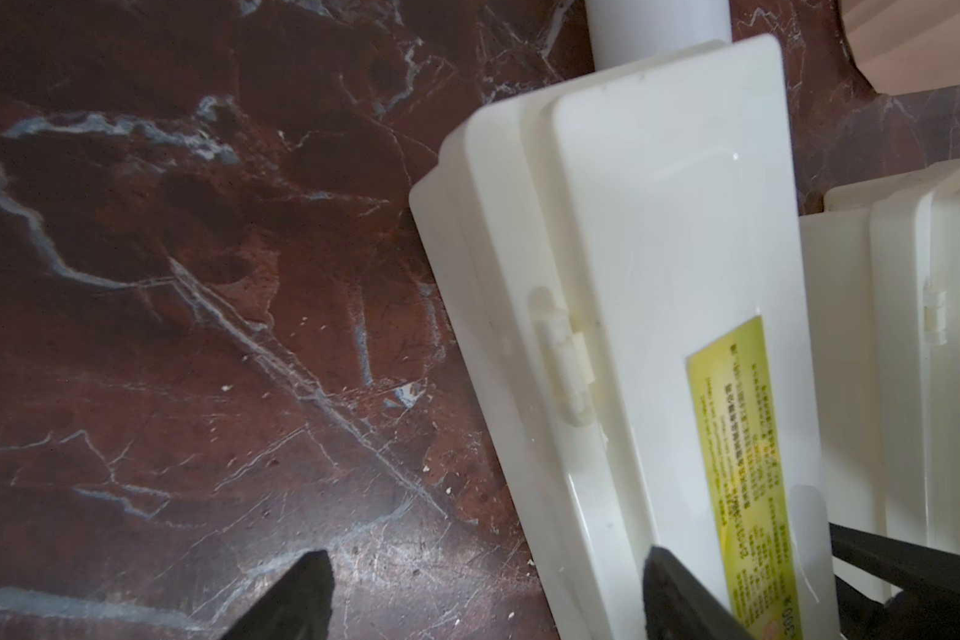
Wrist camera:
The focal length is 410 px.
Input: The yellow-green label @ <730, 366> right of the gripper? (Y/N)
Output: Y.
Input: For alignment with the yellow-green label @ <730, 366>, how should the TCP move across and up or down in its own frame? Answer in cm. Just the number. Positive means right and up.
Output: (7, 3)
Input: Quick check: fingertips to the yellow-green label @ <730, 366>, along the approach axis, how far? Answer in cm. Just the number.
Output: 4
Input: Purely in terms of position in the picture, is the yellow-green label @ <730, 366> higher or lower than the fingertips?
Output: Higher.
